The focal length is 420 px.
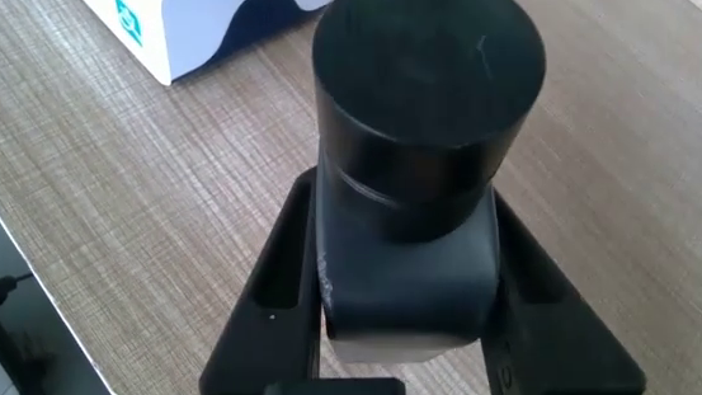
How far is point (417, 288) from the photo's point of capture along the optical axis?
0.084m

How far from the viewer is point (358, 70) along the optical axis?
0.060m

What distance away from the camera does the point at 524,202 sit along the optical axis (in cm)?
20.6

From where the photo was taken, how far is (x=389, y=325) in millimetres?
88

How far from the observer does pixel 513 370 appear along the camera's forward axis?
0.269 ft

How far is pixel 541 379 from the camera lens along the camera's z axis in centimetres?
7.2

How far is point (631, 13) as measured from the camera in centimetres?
27.7

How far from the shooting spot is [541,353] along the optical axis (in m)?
0.075
